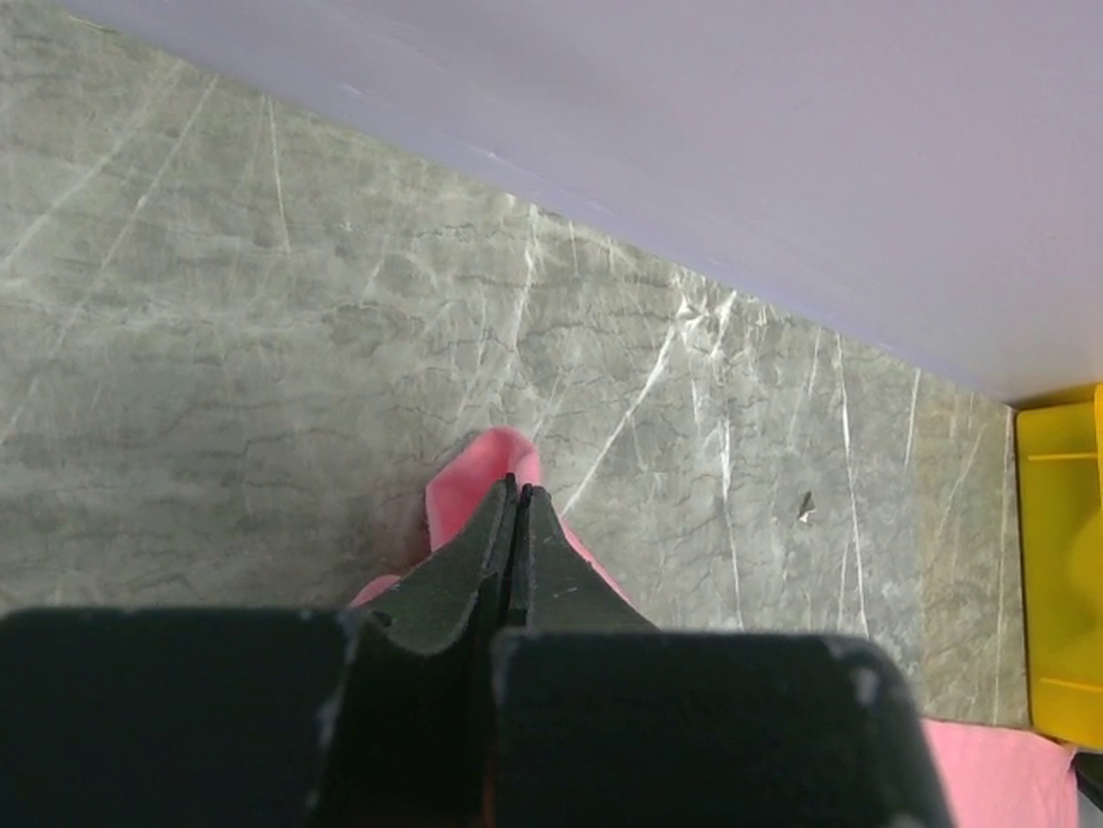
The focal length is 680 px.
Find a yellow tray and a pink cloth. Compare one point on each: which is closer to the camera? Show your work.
Yellow tray: at (1062, 435), depth ≈ 45.9 cm
Pink cloth: at (1005, 777), depth ≈ 41.4 cm
Comparison: 41.4 < 45.9
Closer to the camera: pink cloth
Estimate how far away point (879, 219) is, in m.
0.240
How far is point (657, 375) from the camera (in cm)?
25.2
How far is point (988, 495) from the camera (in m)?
0.446
